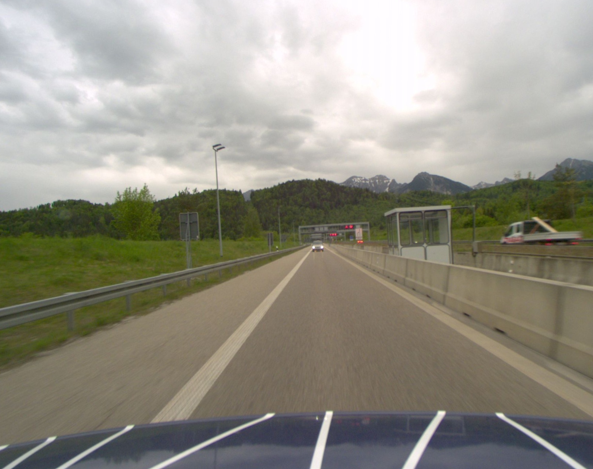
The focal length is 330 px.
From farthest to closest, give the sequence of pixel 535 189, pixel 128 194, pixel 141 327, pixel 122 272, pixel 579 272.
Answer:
pixel 535 189, pixel 128 194, pixel 122 272, pixel 579 272, pixel 141 327

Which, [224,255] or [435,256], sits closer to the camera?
[435,256]

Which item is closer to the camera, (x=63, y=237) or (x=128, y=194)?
(x=63, y=237)

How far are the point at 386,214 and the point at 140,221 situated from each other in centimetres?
3020

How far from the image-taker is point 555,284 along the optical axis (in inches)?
338

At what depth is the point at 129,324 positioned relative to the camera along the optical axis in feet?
26.0

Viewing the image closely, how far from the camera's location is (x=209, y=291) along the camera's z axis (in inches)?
496

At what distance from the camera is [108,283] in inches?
570

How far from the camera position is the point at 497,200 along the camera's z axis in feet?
184

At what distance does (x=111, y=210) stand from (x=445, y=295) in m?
37.7

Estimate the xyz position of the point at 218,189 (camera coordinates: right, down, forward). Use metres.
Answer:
(-6.98, -4.07, 31.96)

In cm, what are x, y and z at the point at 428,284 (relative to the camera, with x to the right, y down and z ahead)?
(347, 130, 833)

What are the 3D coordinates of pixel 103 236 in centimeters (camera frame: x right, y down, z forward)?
(-1202, 16, 2252)

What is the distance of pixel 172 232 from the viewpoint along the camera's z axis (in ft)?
141

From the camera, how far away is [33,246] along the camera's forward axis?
1708 centimetres

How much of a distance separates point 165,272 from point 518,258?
17089 millimetres

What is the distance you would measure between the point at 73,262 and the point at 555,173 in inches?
2146

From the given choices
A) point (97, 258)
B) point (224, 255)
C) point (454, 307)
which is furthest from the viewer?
point (224, 255)

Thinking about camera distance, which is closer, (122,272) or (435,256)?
(435,256)

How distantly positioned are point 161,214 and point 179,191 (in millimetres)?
8183

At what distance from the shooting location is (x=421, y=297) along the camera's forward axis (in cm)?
864

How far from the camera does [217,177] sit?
31.9m

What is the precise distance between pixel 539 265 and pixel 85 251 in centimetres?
2061
